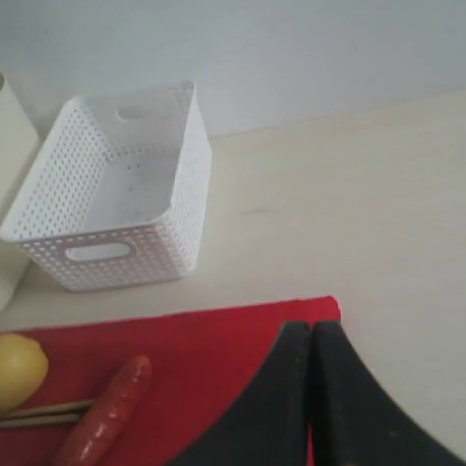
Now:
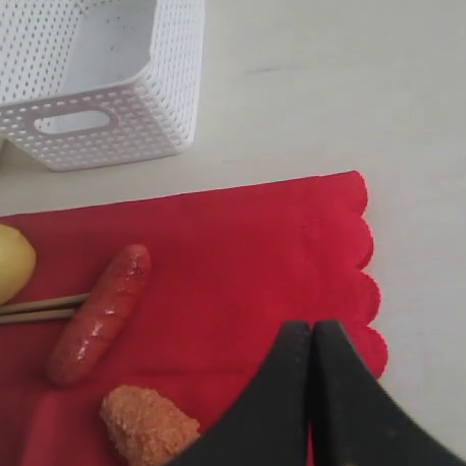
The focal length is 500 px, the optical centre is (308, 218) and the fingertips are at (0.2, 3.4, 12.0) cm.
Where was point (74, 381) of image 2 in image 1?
out of view
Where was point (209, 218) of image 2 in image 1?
[206, 333]
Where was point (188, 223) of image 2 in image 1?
[188, 337]
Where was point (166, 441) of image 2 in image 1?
out of view
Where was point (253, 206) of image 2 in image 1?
[245, 323]
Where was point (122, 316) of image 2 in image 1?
[123, 420]
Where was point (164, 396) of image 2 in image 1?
out of view
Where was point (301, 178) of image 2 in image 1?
[286, 301]
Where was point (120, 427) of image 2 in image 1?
out of view
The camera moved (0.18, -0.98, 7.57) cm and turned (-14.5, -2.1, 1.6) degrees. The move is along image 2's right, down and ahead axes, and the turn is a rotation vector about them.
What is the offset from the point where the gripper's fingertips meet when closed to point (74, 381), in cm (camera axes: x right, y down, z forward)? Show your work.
Match in image 1: out of view, so can't triangulate
Depth by eye ≈ 30.5 cm
Right of the camera ≈ -14.1 cm
Down from the camera ≈ 9.8 cm
Offset = (right, down, depth) − fingertips = (-14.1, 9.8, 30.5) − (0.2, 3.4, 12.0) = (-14.3, 6.4, 18.5) cm
Between the fingers? no
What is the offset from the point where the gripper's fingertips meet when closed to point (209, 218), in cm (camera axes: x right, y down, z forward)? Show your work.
Match in image 1: (206, 333)
Lens distortion: small
Without the rotation = (206, 333) rotated by (14.5, 2.1, -1.6) degrees = (229, 207)
Parallax in x = 229 − 209 = 20 px
Pixels from centre = 229 − 308 = -79 px
Depth = (focal length × move right − pixels from centre × move ahead) / parallax = (500 × 0.18 − (-79) × 7.57) / 20 = (90 − (-598.03)) / 20 = 688.03 / 20 = 34.4 cm
Right of the camera = (x − centre x) × depth / focal length = (209 − 308) × 34.4 / 500 = -6.8 cm
Down from the camera = (y − centre y) × depth / focal length = (218 − 218) × 34.4 / 500 = 0.0 cm
Offset = (right, down, depth) − fingertips = (-6.8, 0.0, 34.4) − (0.2, 3.4, 12.0) = (-7.0, -3.4, 22.4) cm
Between the fingers? no
